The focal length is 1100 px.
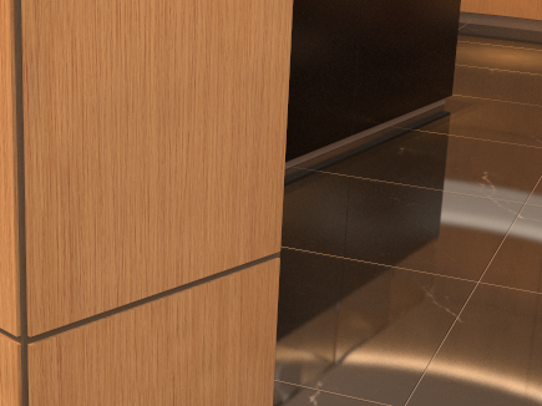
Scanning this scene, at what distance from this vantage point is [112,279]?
126cm

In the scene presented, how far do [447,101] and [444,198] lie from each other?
1.95 m

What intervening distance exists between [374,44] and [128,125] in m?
4.43

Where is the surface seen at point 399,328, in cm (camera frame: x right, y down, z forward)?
(41, 40, 349)

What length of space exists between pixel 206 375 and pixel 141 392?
0.11 metres

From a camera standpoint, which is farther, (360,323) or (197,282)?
(360,323)

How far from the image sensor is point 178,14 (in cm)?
123

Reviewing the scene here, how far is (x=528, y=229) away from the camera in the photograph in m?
4.44

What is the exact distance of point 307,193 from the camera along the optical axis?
477 cm

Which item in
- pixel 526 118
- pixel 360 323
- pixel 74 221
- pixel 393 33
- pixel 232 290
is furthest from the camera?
pixel 526 118

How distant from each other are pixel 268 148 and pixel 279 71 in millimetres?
99

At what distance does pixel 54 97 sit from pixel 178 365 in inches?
15.9

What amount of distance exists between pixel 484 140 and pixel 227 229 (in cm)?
457

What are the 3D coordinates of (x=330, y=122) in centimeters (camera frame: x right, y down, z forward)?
(29, -39, 531)

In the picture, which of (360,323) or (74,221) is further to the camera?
(360,323)

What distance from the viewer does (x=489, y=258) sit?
4117 mm

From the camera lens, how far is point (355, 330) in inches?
136

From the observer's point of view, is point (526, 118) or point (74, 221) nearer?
point (74, 221)

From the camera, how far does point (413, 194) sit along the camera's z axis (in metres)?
4.82

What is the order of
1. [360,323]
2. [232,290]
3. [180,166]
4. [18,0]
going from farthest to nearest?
[360,323] → [232,290] → [180,166] → [18,0]

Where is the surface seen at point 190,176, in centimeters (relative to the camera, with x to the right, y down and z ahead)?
(-9, -3, 131)

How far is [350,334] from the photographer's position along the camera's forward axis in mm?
3436

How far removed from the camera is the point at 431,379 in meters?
3.17
